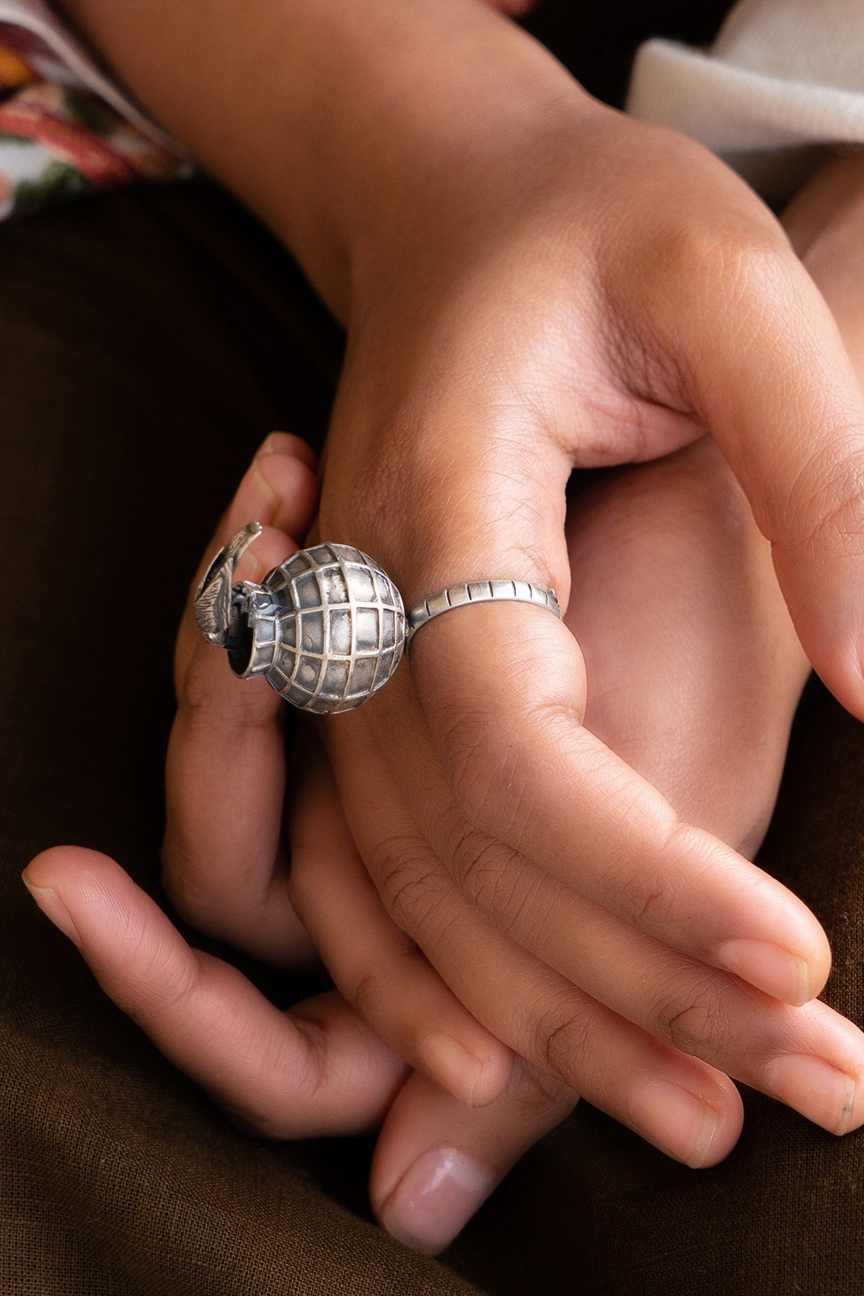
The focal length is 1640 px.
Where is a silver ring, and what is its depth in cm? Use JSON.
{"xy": [324, 621], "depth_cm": 18.3}
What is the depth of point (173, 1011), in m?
0.217
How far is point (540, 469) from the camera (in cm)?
21.4
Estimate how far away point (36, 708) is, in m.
0.242
